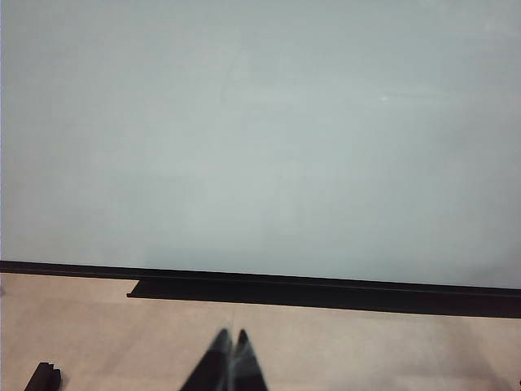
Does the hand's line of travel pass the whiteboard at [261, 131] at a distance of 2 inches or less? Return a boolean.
false

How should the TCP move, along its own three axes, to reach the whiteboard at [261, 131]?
left 0.1 inches, down 3.7 inches and forward 17.3 inches

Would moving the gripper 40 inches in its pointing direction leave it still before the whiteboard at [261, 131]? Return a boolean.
false

